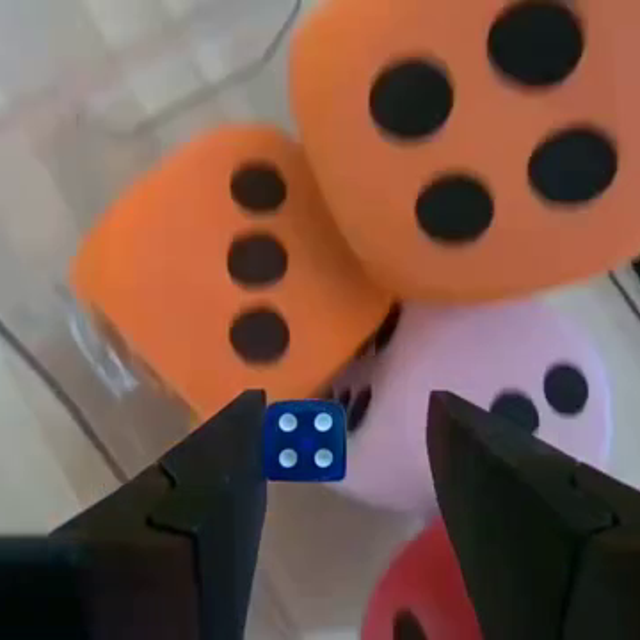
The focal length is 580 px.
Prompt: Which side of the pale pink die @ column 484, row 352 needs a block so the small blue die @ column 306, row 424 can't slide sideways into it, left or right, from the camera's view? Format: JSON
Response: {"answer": "left"}

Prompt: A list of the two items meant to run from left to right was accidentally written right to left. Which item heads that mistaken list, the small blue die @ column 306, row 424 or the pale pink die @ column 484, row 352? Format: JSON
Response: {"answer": "the pale pink die"}

